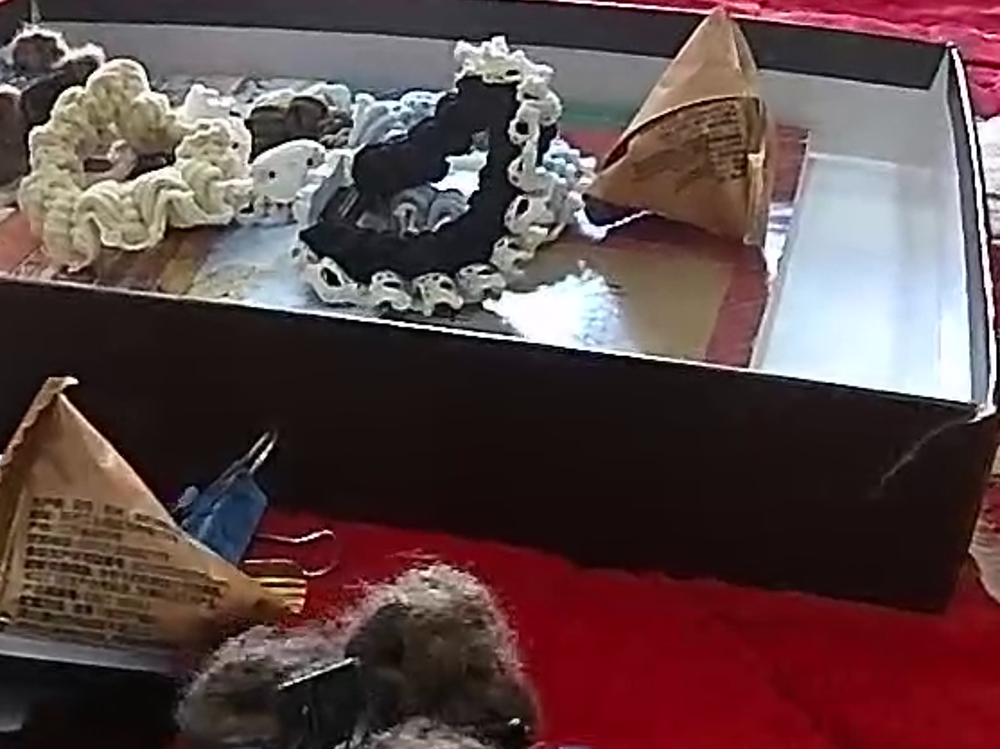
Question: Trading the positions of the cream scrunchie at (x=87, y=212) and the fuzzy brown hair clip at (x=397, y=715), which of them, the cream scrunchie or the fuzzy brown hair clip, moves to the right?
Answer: the cream scrunchie

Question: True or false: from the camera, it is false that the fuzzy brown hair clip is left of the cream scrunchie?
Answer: true

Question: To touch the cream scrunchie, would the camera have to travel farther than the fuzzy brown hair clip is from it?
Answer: yes

